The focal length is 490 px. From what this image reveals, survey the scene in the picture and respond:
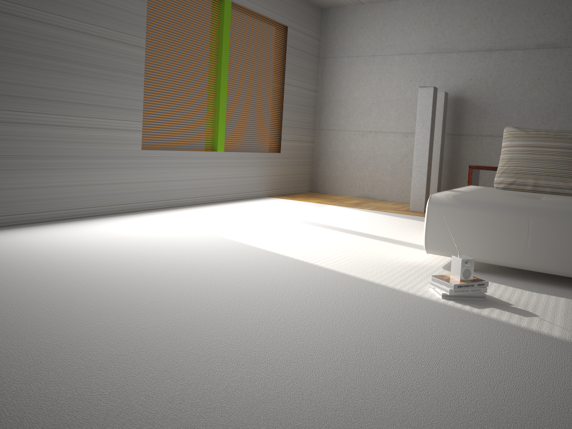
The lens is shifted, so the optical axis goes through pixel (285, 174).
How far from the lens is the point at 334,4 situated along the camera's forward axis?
815cm

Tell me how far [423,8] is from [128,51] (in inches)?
183

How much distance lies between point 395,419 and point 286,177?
640cm

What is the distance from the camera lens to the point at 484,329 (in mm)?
2355

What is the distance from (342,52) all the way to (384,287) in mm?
5954

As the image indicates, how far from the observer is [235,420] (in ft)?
4.83

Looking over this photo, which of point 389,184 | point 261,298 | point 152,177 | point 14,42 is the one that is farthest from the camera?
point 389,184

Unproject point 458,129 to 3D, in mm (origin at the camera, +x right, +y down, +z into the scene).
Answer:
(2549, -668, 7305)

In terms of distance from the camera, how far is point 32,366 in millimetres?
1733

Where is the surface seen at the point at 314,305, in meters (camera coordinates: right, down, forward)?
(0.15, 0.68, 2.56)

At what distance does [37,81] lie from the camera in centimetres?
423

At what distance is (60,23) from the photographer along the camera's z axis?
4.36 m

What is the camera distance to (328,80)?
839 centimetres

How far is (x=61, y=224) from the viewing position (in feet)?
14.2

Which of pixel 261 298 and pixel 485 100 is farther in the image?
pixel 485 100

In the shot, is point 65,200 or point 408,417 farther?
point 65,200

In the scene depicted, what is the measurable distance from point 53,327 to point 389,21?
23.0ft

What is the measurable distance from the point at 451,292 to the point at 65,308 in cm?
202

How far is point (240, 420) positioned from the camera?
1.47m

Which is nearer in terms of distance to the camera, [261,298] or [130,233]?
[261,298]

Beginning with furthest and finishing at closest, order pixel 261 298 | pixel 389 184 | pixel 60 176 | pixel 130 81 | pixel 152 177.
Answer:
1. pixel 389 184
2. pixel 152 177
3. pixel 130 81
4. pixel 60 176
5. pixel 261 298

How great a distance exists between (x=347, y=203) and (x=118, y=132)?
3495 mm

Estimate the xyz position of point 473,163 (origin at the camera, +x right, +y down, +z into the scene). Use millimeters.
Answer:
(2741, -161, 7201)
